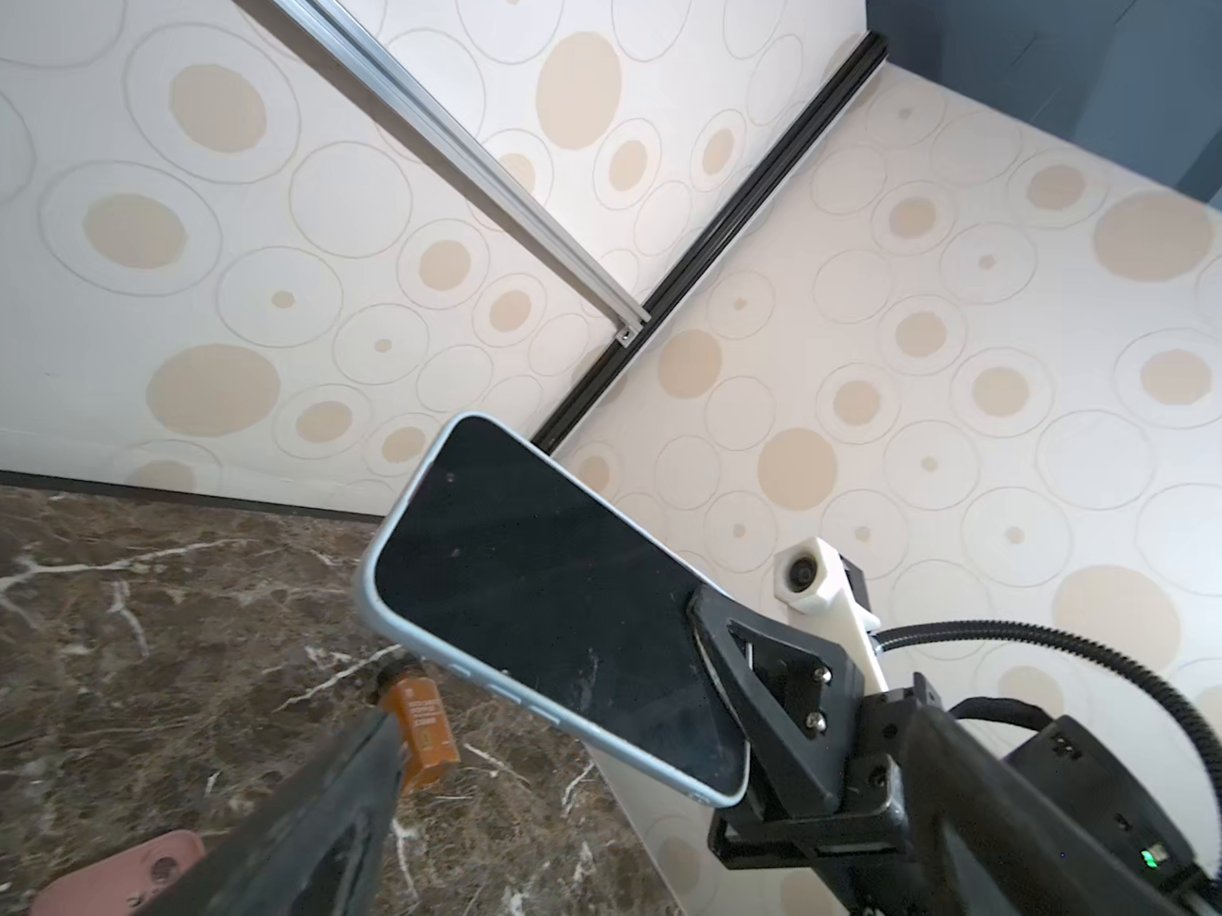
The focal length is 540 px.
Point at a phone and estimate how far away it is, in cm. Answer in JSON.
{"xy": [510, 577], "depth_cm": 16.6}
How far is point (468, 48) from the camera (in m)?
0.476
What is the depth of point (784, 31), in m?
0.693
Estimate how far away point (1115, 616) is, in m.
0.562
